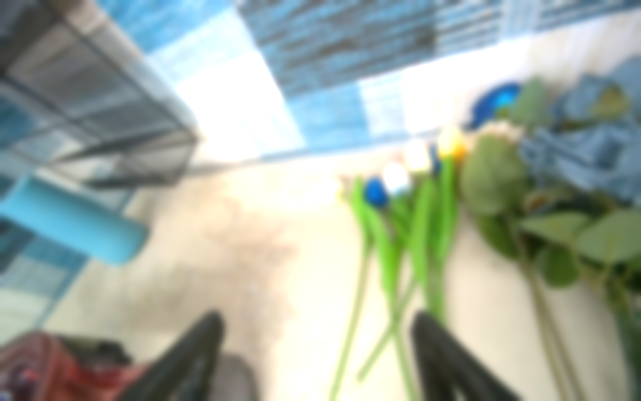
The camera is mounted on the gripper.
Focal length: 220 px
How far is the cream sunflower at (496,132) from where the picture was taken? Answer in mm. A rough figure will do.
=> Roughly 251 mm.
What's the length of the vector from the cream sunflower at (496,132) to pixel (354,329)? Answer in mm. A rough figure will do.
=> Roughly 267 mm.
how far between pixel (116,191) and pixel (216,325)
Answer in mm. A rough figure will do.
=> Roughly 873 mm.
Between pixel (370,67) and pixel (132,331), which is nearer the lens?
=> Pixel (370,67).
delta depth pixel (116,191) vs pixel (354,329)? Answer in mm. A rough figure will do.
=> Roughly 448 mm.
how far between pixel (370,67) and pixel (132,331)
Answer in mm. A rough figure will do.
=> Roughly 586 mm.
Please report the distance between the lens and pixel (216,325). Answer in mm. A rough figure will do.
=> Roughly 91 mm.
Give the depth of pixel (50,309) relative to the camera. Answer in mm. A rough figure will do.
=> Roughly 587 mm.
